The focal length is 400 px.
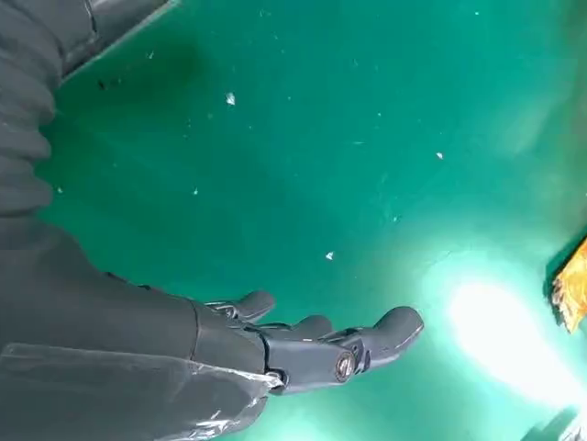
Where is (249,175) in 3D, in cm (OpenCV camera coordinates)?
(-1.9, -2.0, 17.4)

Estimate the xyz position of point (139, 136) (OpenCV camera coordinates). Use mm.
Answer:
(-55, -30, 148)

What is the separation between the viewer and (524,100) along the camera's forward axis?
0.239 m

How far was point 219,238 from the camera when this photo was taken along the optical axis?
7.07 inches

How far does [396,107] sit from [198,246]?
0.116 meters

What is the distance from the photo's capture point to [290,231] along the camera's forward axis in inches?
7.72

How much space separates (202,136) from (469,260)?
213 mm

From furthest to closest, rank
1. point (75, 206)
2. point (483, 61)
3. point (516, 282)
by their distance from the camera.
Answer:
point (516, 282) > point (483, 61) > point (75, 206)

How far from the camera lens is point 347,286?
23.0 cm

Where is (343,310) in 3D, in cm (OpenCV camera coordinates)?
(3.0, 5.4, 23.7)

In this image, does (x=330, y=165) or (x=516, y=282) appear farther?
(x=516, y=282)

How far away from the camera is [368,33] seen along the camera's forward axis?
0.173 meters

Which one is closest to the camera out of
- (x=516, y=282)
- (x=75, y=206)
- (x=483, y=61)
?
(x=75, y=206)

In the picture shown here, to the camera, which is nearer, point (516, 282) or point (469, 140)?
point (469, 140)

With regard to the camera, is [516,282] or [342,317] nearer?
[342,317]

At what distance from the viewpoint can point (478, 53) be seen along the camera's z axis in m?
0.206

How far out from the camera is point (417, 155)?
0.215m

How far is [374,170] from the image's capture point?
205 mm

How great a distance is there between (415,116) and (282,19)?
8.7cm

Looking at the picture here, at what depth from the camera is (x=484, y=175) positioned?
24.9cm

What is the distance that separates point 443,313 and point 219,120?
0.224m

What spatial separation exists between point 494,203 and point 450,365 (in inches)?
5.93
